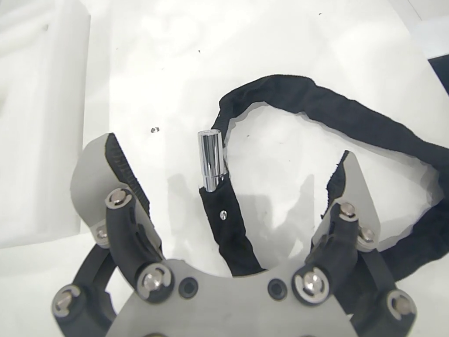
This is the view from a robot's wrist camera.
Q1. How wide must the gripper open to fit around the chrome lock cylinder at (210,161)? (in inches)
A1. 0.8 in.

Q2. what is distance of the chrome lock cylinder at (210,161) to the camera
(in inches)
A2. 6.5 in.

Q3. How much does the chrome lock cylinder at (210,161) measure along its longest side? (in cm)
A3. 4.6 cm.

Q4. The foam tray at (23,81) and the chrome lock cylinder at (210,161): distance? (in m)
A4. 0.239 m.

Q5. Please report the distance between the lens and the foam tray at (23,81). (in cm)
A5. 21.9 cm.

